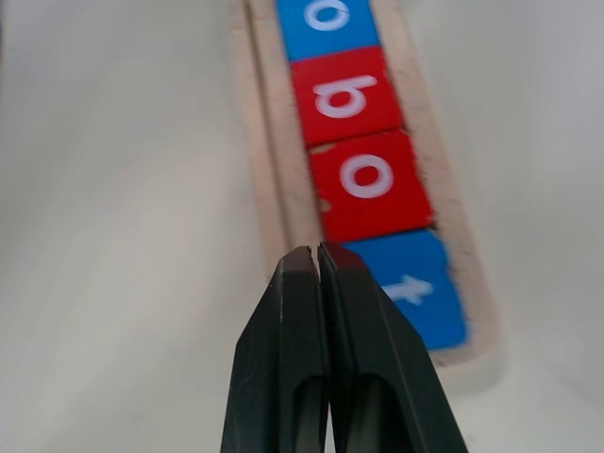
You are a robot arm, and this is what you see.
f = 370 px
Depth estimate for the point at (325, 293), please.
about 75 millimeters

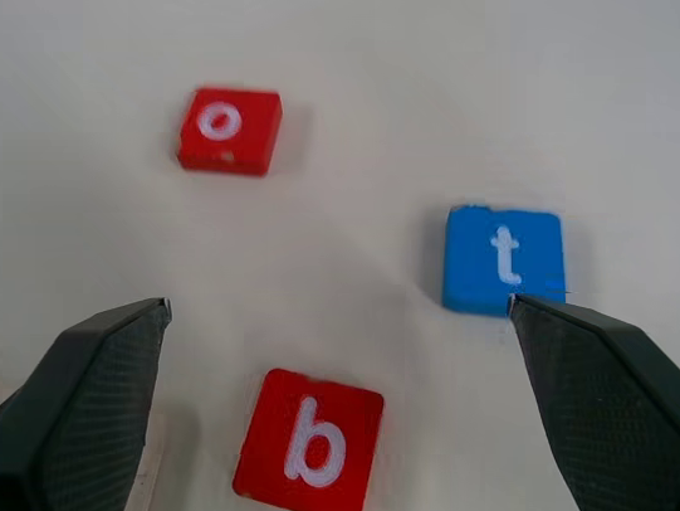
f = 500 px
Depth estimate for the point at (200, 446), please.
about 124 millimeters

